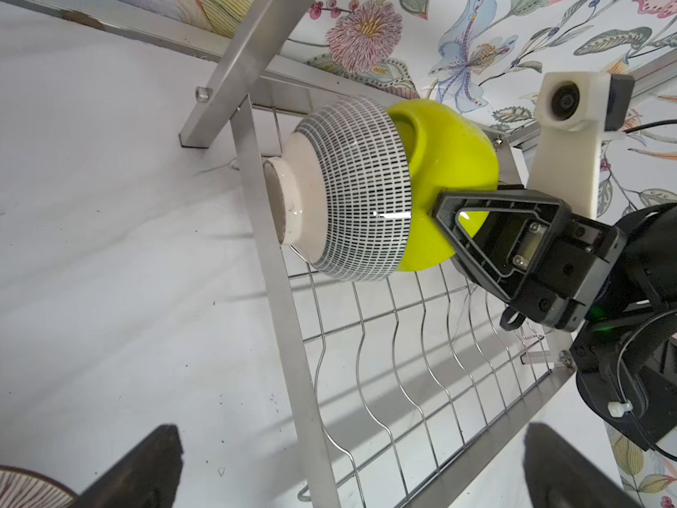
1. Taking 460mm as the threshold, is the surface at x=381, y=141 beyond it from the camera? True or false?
false
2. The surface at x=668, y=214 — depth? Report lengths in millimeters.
223mm
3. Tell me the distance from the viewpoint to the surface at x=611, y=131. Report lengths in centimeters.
20.8cm
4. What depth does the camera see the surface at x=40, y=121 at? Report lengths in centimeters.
21.3cm
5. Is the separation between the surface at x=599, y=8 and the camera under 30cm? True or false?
false
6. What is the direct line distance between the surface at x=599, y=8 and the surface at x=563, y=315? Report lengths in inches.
16.6in
